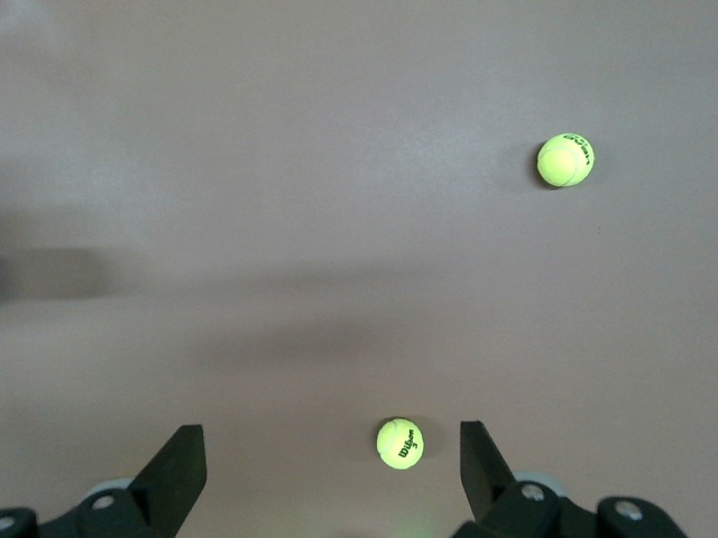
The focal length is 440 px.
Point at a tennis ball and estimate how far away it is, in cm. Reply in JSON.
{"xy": [399, 442], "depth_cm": 61.7}
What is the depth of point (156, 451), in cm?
70.8
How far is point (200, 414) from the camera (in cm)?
69.2
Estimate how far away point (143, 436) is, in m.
0.706
